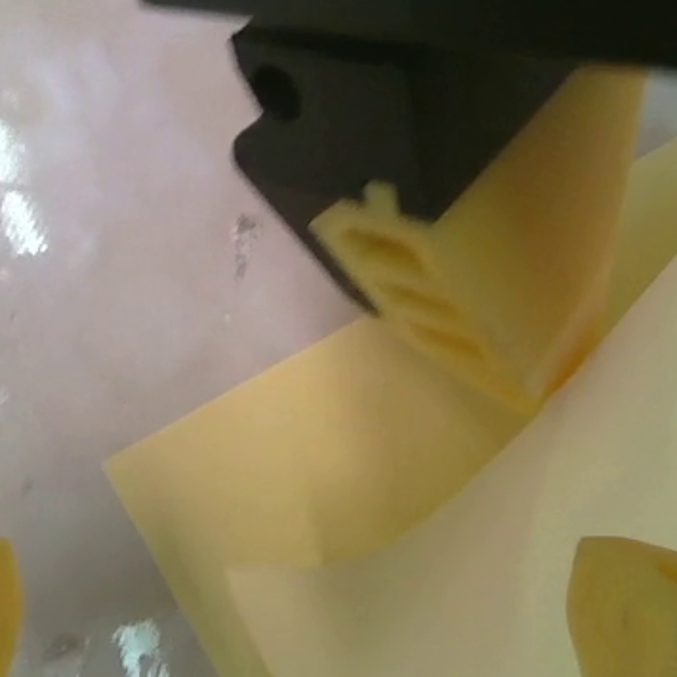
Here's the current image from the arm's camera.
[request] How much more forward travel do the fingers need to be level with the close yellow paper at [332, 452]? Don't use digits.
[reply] five centimetres
